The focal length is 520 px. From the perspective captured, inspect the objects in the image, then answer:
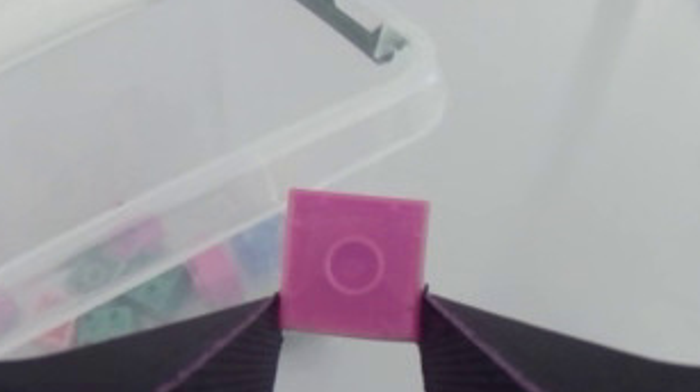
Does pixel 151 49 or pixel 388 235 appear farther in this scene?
pixel 151 49

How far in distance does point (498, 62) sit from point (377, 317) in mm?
394

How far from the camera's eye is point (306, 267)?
0.103 metres

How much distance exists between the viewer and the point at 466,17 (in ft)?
1.616

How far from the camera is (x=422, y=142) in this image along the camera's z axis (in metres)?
0.378

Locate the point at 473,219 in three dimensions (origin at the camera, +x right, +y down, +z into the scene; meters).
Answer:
(0.081, 0.016, 0.334)

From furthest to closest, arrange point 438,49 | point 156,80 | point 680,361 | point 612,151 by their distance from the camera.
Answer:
point 438,49 > point 156,80 > point 612,151 > point 680,361

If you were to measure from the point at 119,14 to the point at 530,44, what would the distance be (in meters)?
0.426

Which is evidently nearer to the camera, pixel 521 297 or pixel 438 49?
pixel 521 297

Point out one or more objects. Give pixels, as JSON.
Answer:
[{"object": "clear plastic container", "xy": [51, 119]}]

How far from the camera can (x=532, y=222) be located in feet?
1.092

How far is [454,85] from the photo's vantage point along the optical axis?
0.420 m

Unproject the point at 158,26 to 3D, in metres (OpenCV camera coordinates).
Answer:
(-0.193, -0.170, 0.475)

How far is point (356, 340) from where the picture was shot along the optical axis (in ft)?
0.915

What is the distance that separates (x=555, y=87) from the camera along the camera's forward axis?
1.396 ft

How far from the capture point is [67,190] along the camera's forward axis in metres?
0.340

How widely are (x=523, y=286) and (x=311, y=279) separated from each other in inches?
9.17

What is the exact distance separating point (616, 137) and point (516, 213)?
13.3 centimetres
